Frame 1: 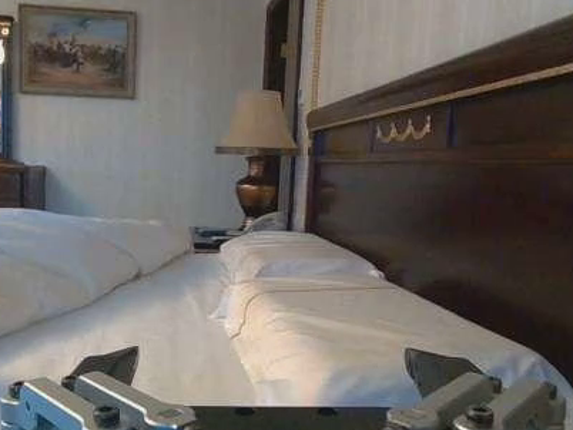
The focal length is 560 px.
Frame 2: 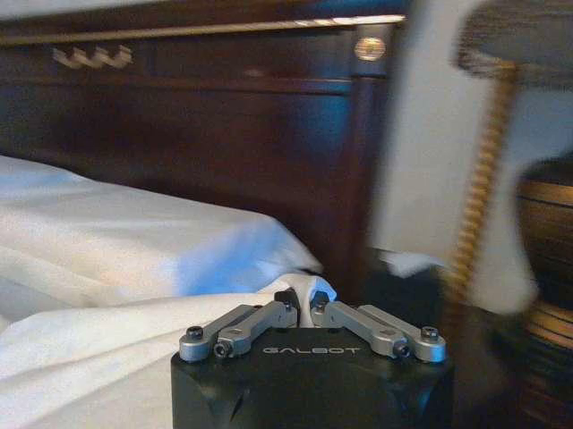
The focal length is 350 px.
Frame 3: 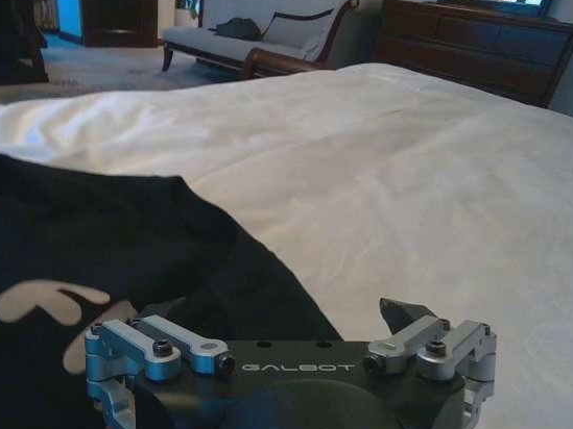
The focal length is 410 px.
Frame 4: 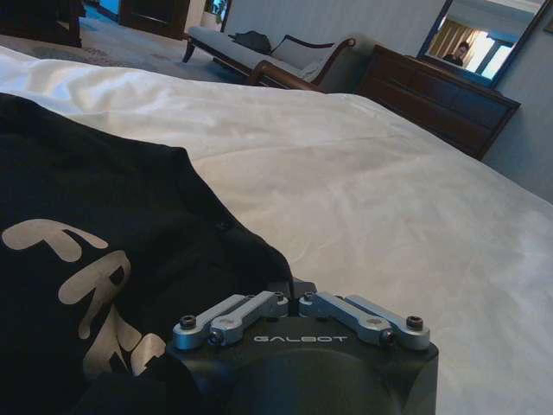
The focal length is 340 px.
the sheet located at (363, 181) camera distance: 59 centimeters
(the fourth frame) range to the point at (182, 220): 29 centimeters
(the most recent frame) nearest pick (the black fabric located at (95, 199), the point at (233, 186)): The black fabric located at (95, 199)
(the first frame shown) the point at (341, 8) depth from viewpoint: 224 centimeters
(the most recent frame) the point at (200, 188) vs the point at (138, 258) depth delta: 11 centimeters
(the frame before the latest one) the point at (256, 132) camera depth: 61 centimeters
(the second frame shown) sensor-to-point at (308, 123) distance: 72 centimeters
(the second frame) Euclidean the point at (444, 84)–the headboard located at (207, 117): 57 centimeters
